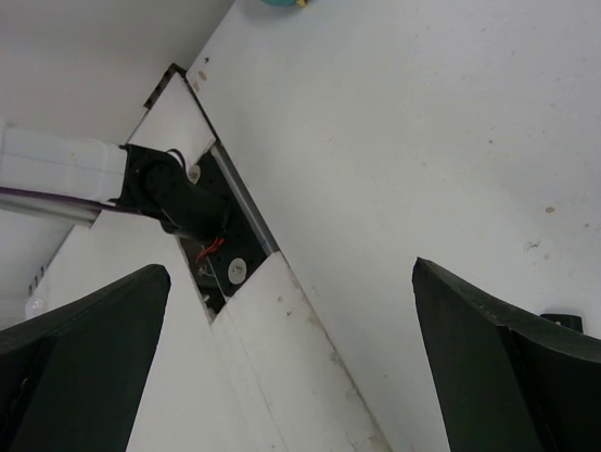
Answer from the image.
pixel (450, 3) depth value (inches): 15.0
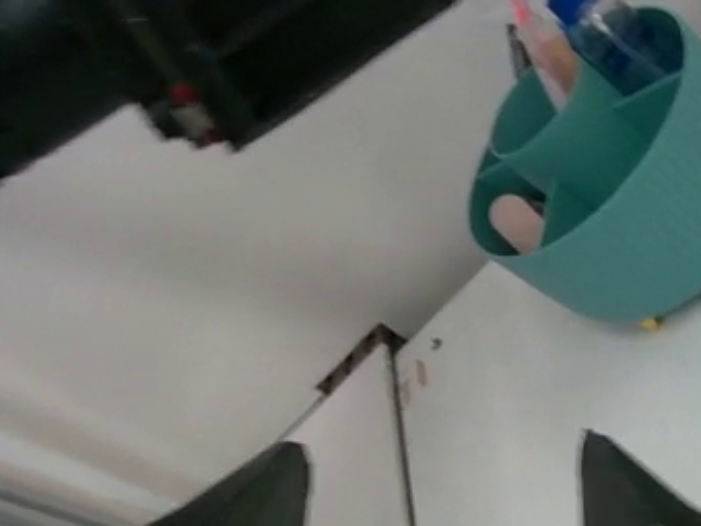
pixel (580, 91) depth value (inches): 14.7
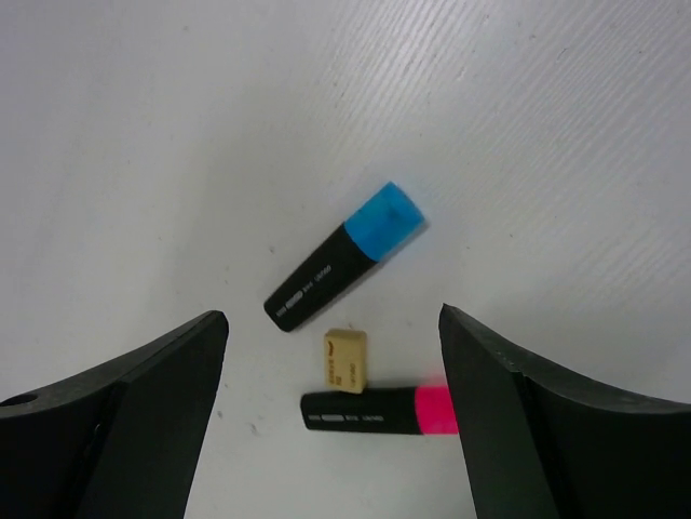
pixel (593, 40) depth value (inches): 7.0
